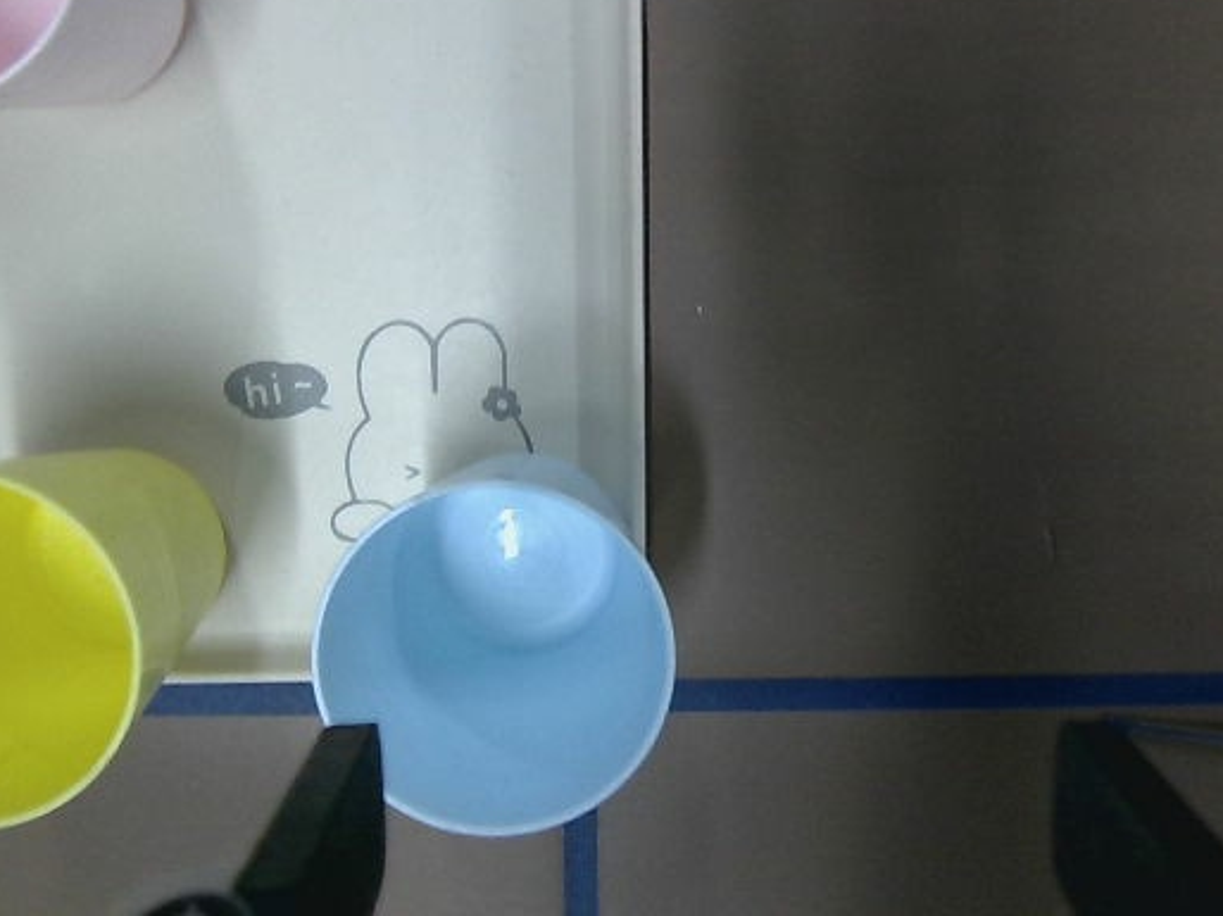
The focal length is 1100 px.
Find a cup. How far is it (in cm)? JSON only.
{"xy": [48, 584], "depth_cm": 28.9}
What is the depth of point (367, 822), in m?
0.14
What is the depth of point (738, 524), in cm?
31.8
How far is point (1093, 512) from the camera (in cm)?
32.1
